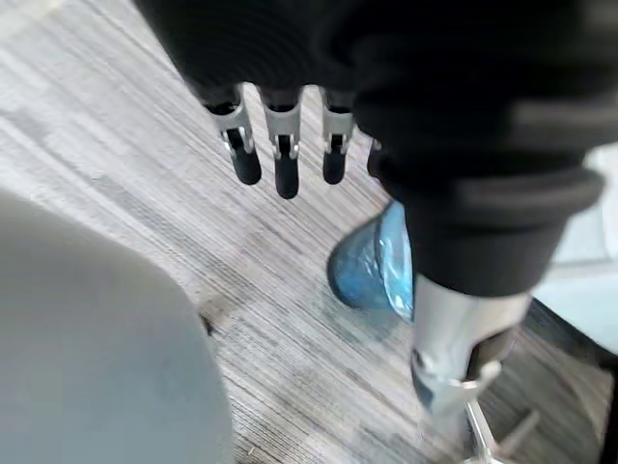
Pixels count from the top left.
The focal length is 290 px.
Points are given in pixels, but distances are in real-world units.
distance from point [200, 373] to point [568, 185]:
6.3 inches
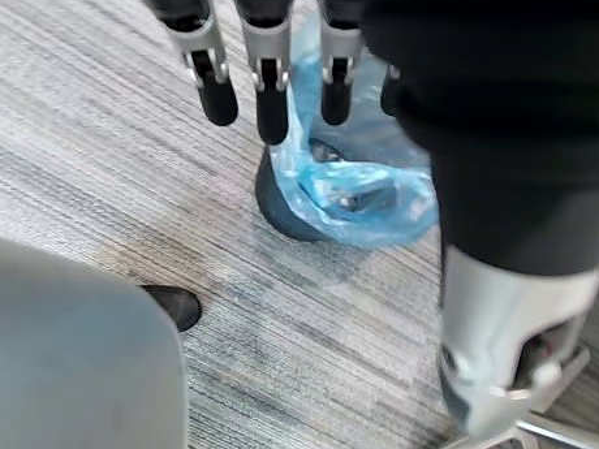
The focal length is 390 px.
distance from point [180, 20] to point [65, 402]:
4.6 inches
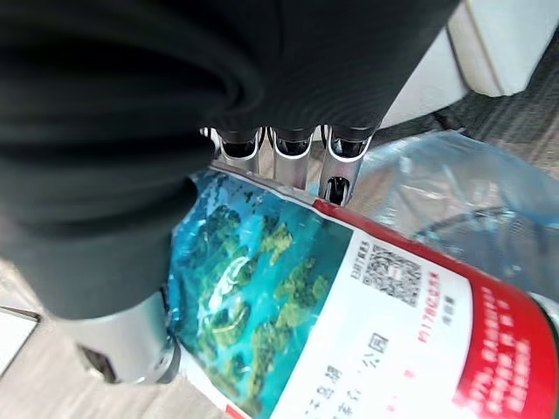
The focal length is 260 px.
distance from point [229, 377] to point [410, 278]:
2.3 inches
